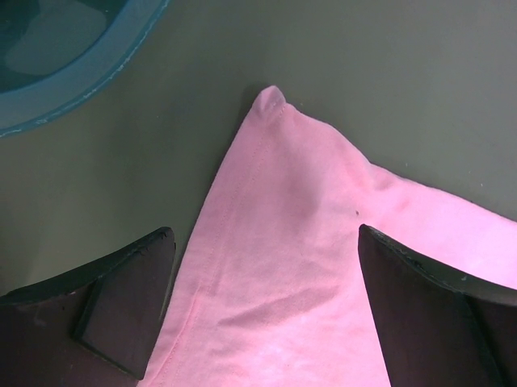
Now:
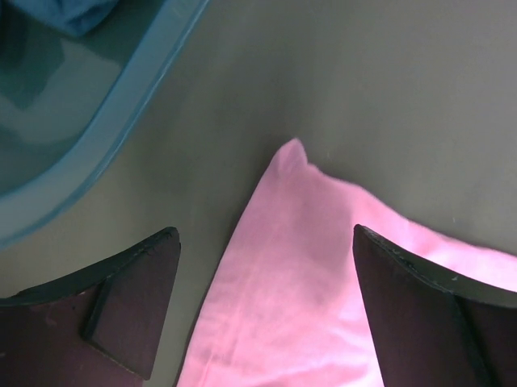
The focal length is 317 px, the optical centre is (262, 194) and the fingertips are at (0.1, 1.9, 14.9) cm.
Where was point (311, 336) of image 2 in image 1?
[289, 265]
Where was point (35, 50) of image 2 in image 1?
out of view
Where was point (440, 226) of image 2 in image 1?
[396, 168]
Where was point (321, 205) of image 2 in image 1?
[297, 143]
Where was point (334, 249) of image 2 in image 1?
[309, 183]
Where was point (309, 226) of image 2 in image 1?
[287, 163]
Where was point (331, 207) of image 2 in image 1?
[307, 145]
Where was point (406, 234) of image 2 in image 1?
[369, 172]
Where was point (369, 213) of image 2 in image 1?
[339, 151]
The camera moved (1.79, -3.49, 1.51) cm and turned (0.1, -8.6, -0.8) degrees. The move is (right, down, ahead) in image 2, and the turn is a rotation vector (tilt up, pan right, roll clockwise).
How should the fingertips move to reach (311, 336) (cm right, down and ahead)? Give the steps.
In image 1: (289, 265)
Lens distortion: small
Corrected for the turn = (289, 265) rotated by (-0.1, 8.6, 0.8) degrees = (337, 268)
Disparity in y = 268 - 336 = -68 px
Pixels from centre = 268 - 194 = 74 px
Depth = (focal length * move down - pixels from centre * move ahead) / disparity = (317 * (-3.49) - 74 * 1.51) / (-68) = (-1106.33 - 111.74) / (-68) = -1218.07 / (-68) = 17.9 cm
Right of the camera = (x - centre x) * depth / focal length = (311 - 262) * 17.9 / 317 = 2.8 cm
Down from the camera = (y - centre y) * depth / focal length = (336 - 194) * 17.9 / 317 = 8.0 cm
Offset = (right, down, depth) - fingertips = (2.8, 8.0, 17.9) - (0.1, 1.9, 14.9) = (2.7, 6.1, 3.0) cm
Between the fingers? no
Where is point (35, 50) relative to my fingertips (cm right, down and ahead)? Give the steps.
In image 1: out of view, so can't triangulate
Depth: about 15.8 cm
Right of the camera: about -11.5 cm
Down from the camera: about -7.3 cm
Offset = (right, down, depth) - fingertips = (-11.5, -7.3, 15.8) - (0.1, 1.9, 14.9) = (-11.6, -9.2, 0.9) cm
Between the fingers? no
